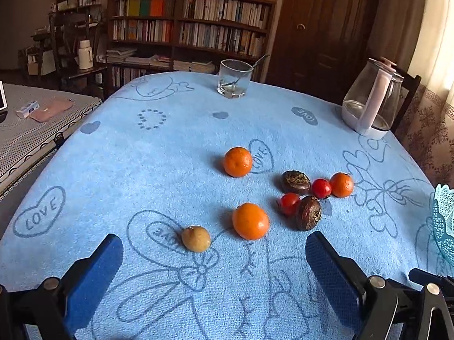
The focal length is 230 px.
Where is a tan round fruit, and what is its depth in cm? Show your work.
Location: (196, 240)
Edges: (183, 243), (209, 234)
Apparent span = sqrt((209 - 183)^2 + (243 - 234)^2) = 28 px
Physical span: about 2.6 cm
Depth = focal length * physical span / apparent span = 230 * 2.6 / 28 = 21.4 cm
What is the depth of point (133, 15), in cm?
179.9
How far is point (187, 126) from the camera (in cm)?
37.9
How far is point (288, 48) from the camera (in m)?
1.77
